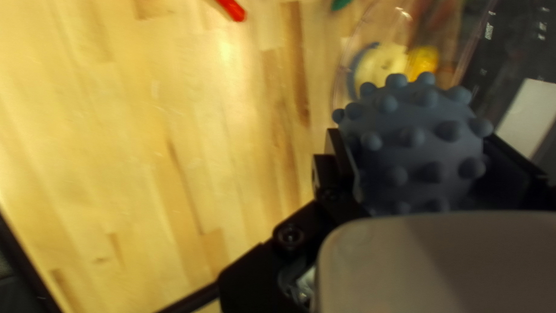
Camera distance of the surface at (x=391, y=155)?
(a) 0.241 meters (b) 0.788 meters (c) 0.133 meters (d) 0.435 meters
(c)

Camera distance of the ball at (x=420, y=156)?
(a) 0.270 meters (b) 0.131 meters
(b)

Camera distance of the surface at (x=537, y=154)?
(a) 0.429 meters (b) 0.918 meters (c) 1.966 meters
(a)

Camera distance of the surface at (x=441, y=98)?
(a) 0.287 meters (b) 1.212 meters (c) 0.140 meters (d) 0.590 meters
(c)

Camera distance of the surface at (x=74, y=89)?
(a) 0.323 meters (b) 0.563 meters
(a)

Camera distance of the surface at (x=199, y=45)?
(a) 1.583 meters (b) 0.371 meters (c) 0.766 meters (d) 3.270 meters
(b)

